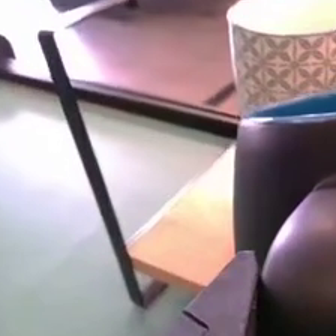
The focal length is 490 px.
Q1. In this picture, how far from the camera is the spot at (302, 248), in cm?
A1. About 8.7 cm

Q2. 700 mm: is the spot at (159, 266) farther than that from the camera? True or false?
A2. False

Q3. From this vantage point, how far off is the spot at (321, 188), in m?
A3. About 0.104 m

